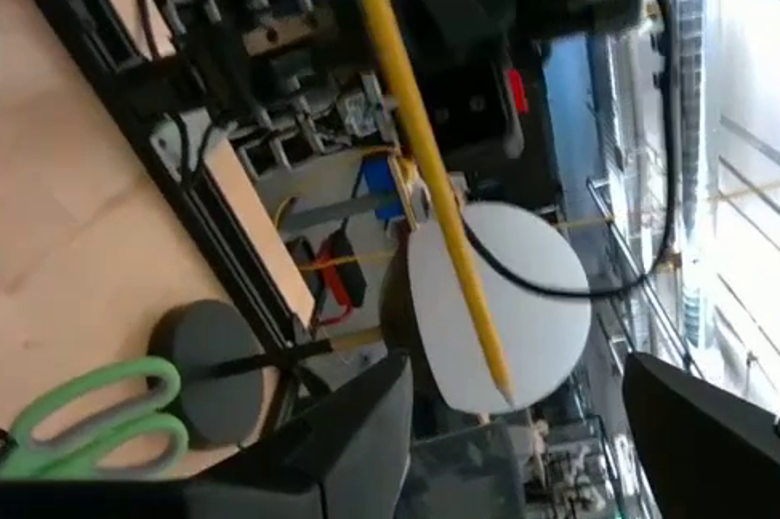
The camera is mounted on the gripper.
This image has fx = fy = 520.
How far should you strafe to line up with the green-handled scissors? I need it in inches.

8.2 inches to the left.

How far ahead along the tool axis is the green-handled scissors from the TCP? I need it in inches.

4.3 inches.

My camera shows the green-handled scissors; should I move up or down in this frame to point straight at it?

Down.

